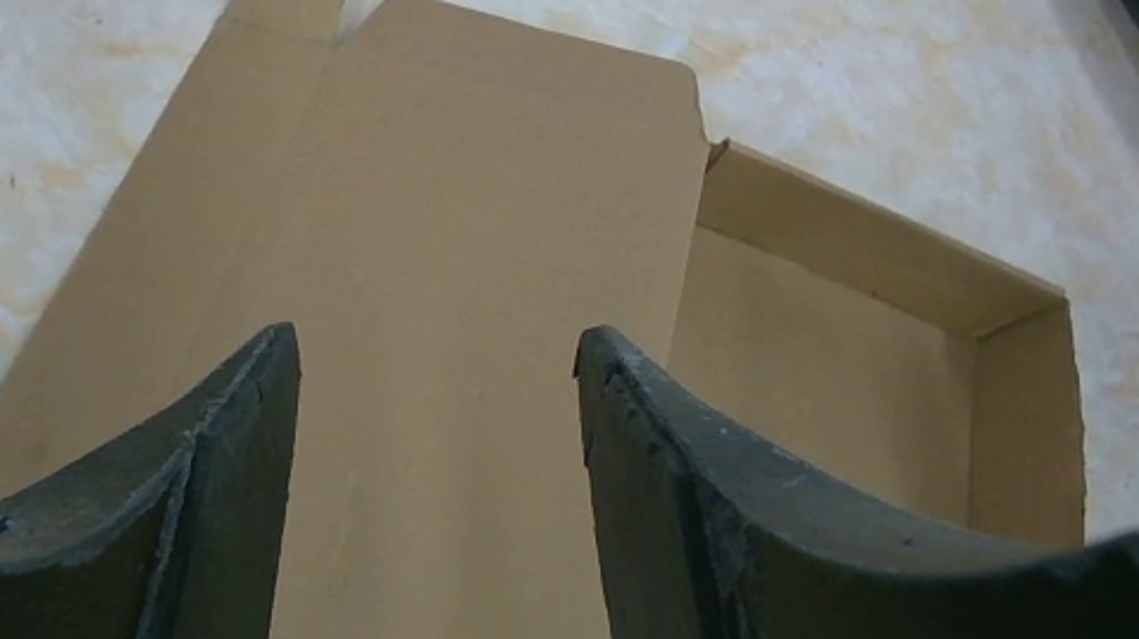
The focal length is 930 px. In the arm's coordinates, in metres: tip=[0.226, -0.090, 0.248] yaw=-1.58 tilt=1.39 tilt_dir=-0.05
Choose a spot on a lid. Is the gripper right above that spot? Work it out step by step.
Lid: at (480, 256)
Going straight down, the gripper lands at: (310, 563)
Gap right in the image ≈ 0.059 m
Gap up in the image ≈ 0.124 m
Image right, in the arm's axes = (cos(yaw), sin(yaw)) = (cos(-1.58), sin(-1.58)) = (-0.009, -1.000)
Image up, in the arm's axes = (-sin(yaw), cos(yaw)) = (1.000, -0.009)
Move = gap right × image right + gap up × image up = 0.059 × (-0.009, -1.000) + 0.124 × (1.000, -0.009) = (0.123, -0.060) m
Goal = tip + move = (0.226, -0.090) + (0.123, -0.060) = (0.349, -0.150) m
Distance to move = √(0.123² + (-0.060)²) = 0.137 m
Lined up (within 0.02 m)? 0.137 ≥ 0.02, so no
